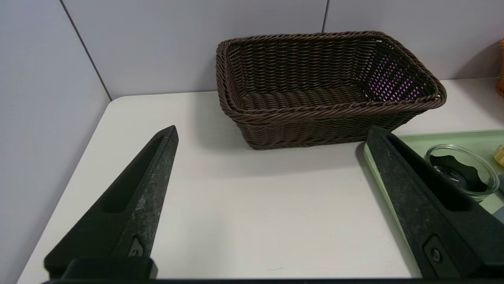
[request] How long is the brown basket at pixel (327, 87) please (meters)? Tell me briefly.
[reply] Judging from the image, the brown basket at pixel (327, 87) is about 0.298 meters long.
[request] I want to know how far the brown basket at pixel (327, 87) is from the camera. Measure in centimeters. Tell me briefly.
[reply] The estimated depth of the brown basket at pixel (327, 87) from the camera is 48.6 centimeters.
